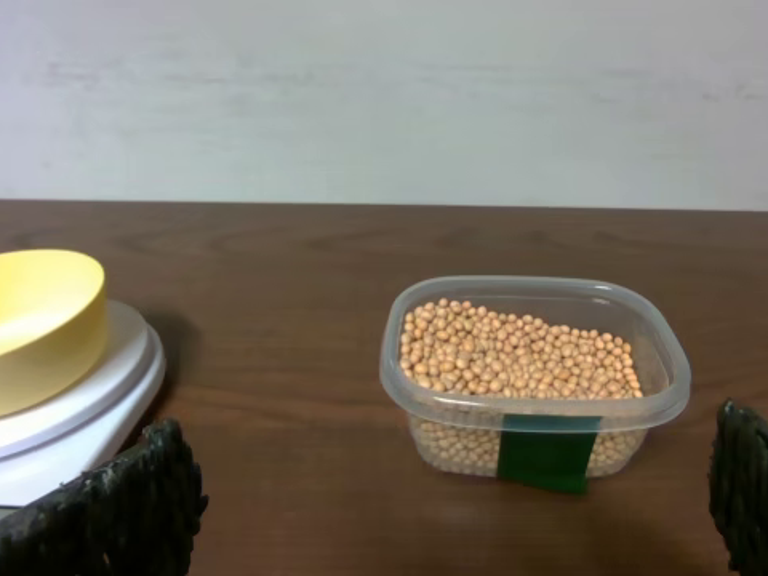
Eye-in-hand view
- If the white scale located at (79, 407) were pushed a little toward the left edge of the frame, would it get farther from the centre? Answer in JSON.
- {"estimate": "yes"}
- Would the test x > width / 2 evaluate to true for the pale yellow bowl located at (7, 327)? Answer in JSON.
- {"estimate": "no"}
